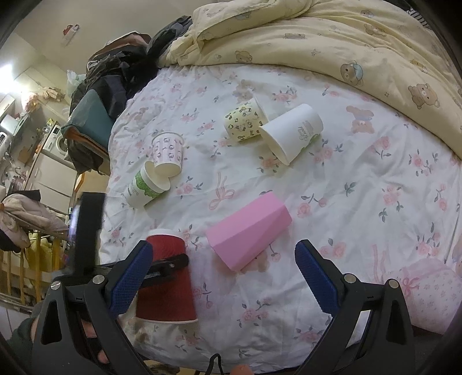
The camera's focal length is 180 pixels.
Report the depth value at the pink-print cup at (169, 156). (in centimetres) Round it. Its depth is about 31 cm.
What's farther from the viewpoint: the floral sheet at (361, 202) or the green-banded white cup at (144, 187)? Probably the green-banded white cup.
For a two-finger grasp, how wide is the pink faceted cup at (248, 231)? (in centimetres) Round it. That'd be about 6 cm.
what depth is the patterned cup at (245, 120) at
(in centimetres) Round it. About 27 cm from the camera.
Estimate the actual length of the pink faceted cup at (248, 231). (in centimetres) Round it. Around 9 cm, longest side.
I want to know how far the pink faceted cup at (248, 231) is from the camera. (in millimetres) The camera is 193 mm from the pink faceted cup at (248, 231).
